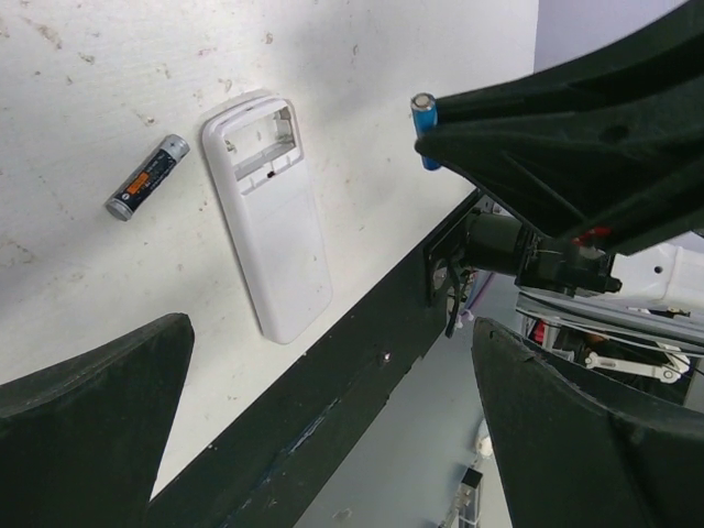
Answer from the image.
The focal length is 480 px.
Splitting the image down the middle and listing items per half, on which half's list, right or left, does the dark battery seen at 138,187 not appear?
=> right
If a line-scan sensor read this frame column by column starting from the right edge, which would it capture first, the blue battery seen at 422,101 or the dark battery seen at 138,187?
=> the blue battery
